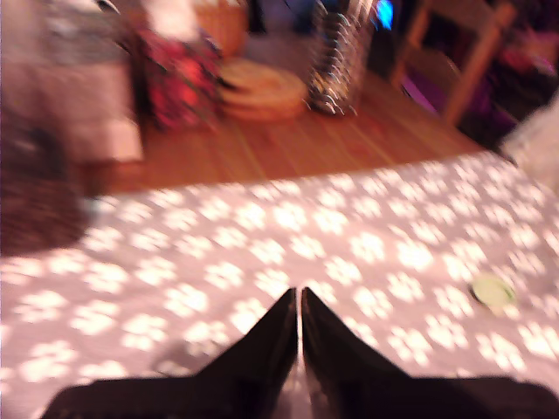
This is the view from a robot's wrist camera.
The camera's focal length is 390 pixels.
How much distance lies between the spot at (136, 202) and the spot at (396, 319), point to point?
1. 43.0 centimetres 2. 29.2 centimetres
2.
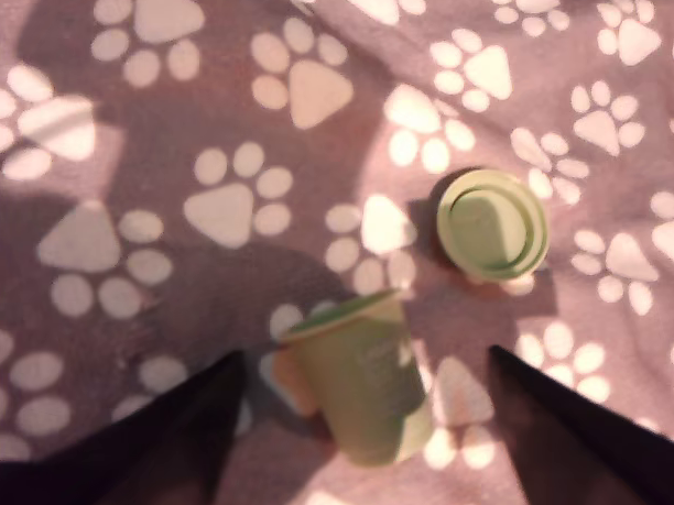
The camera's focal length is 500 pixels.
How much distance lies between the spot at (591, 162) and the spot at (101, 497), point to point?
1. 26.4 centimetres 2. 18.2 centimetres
2.
